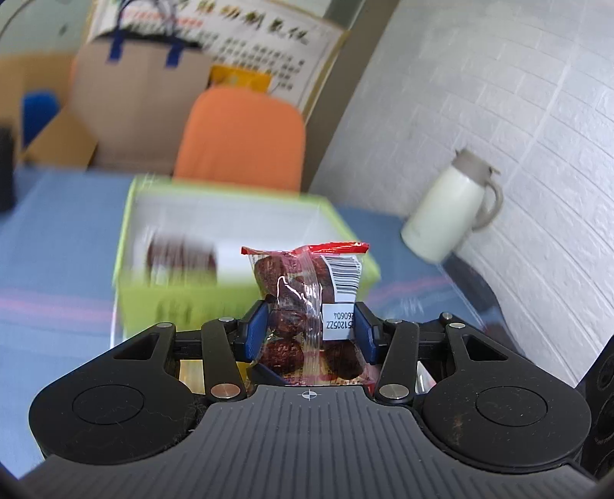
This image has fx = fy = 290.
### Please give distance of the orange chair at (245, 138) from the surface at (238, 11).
around 52.3 cm

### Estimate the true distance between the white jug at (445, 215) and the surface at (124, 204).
around 61.4 cm

